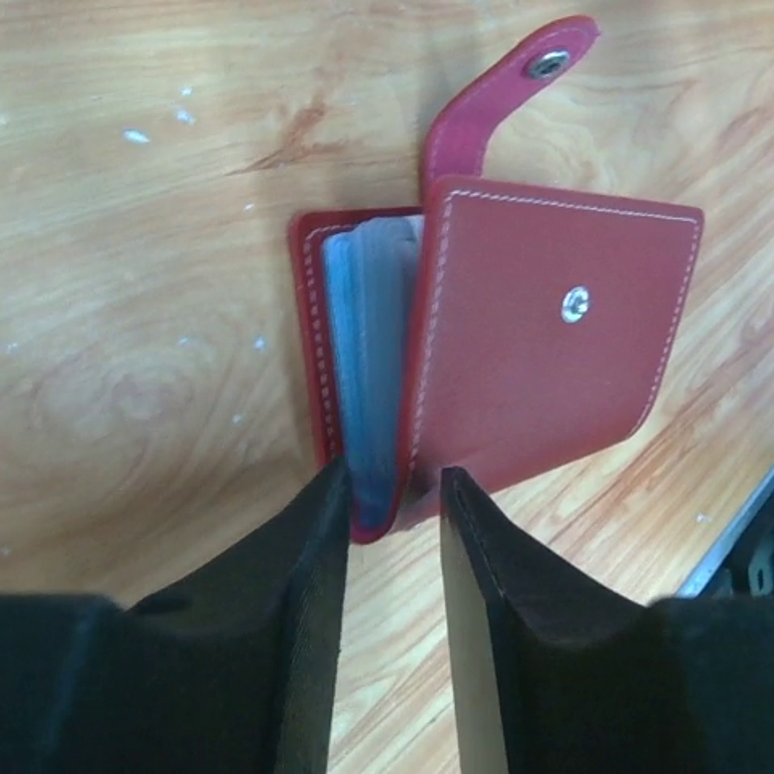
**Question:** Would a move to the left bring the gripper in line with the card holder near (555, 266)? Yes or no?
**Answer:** no

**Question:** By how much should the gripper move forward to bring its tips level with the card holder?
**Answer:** 1.6 inches forward.

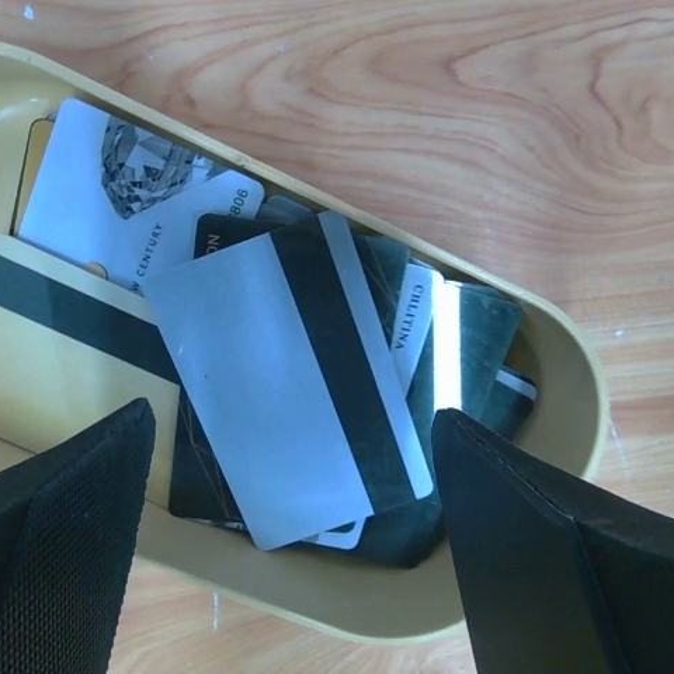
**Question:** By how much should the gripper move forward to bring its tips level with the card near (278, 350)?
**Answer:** 0.7 inches forward.

